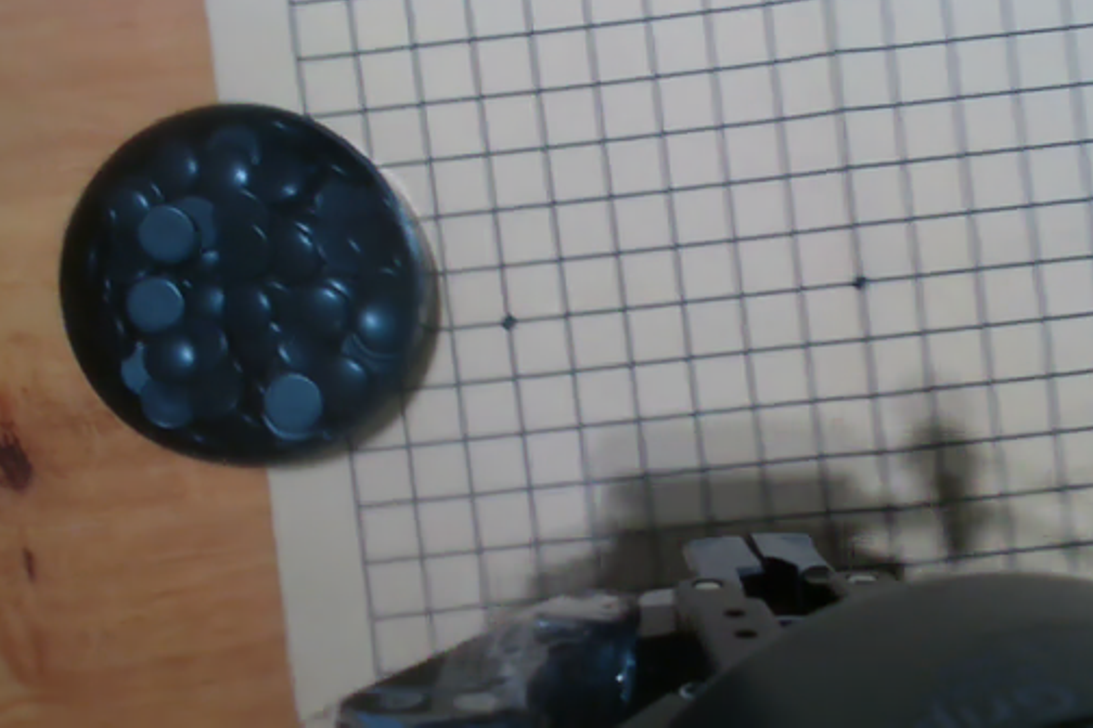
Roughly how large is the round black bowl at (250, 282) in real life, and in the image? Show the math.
Real size ≈ 13.3 cm
Edges: (164, 119), (320, 448)
Size in pixels = √((320 − 164)² + (448 − 119)²) = 364 px
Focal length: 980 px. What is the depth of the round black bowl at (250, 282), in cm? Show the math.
Distance from the camera = focal length × real size / size in pixels = 980 × 13.3 / 364 = 35.8 cm
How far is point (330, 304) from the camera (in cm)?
36.2
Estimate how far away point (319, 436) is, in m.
0.362
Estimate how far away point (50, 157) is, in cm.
40.3
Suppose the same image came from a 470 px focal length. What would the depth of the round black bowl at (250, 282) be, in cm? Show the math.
Distance from the camera = focal length × real size / size in pixels = 470 × 13.3 / 364 = 17.2 cm
